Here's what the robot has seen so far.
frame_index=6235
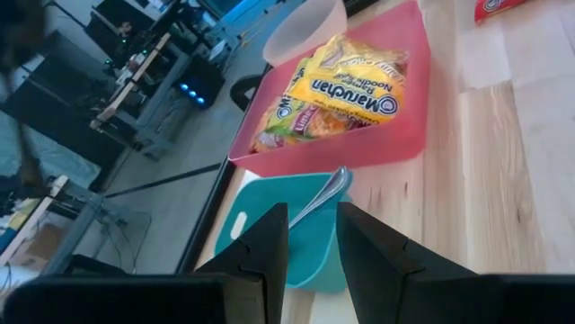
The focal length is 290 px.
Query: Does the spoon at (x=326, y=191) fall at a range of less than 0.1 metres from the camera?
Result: no
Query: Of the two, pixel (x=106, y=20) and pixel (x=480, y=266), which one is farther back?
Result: pixel (x=106, y=20)
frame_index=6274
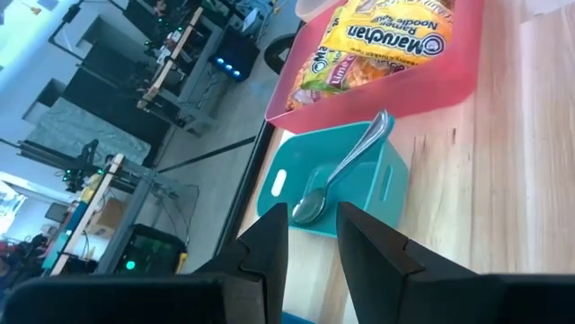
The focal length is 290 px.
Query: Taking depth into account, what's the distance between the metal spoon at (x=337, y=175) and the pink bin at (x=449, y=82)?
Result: 0.13 metres
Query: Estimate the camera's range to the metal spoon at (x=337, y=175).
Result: 0.28 metres
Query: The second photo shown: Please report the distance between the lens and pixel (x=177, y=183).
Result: 3.17 metres
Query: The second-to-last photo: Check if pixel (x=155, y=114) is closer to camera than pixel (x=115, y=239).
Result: no
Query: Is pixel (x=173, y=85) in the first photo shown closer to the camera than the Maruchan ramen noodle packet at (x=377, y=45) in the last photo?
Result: no
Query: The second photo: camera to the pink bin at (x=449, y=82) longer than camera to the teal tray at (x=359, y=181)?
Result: no
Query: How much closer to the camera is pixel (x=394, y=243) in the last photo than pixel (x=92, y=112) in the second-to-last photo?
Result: 3.20 metres
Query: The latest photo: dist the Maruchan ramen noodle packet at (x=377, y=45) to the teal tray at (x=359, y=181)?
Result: 0.14 metres
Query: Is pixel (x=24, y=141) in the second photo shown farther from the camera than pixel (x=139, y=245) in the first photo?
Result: yes
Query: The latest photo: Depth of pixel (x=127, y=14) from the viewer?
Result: 3.35 metres
